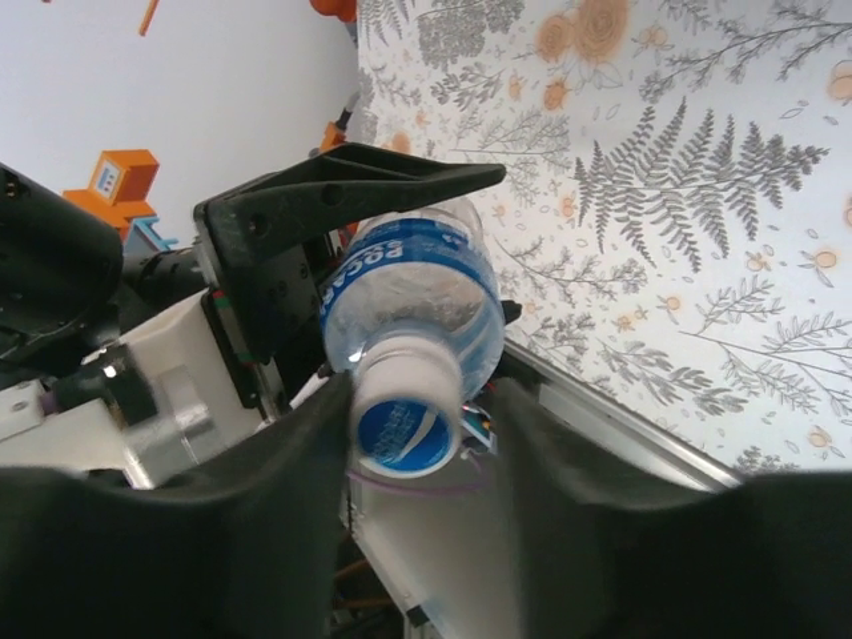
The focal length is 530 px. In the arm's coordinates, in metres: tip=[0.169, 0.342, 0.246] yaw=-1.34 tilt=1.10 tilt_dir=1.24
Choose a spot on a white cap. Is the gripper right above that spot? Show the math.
White cap: at (404, 416)
Where the gripper would land: (824, 271)
Gap right in the picture: about 0.014 m (measured in the arm's xy plane; from this camera angle, the point appears left of the landing spot)
Gap up in the picture: about 0.001 m
Picture right, in the arm's axes = (cos(yaw), sin(yaw)) = (cos(-1.34), sin(-1.34)) = (0.229, -0.973)
Picture up, in the arm's axes = (-sin(yaw), cos(yaw)) = (0.973, 0.229)
Move = gap right * picture right + gap up * picture up = 0.014 * (0.229, -0.973) + 0.001 * (0.973, 0.229) = (0.004, -0.013) m
Goal = tip + move = (0.169, 0.342) + (0.004, -0.013) = (0.173, 0.329) m
Length of the move = sqrt(0.004^2 + (-0.013)^2) = 0.014 m
Lined up (within 0.02 m)? 0.014 < 0.02, so yes
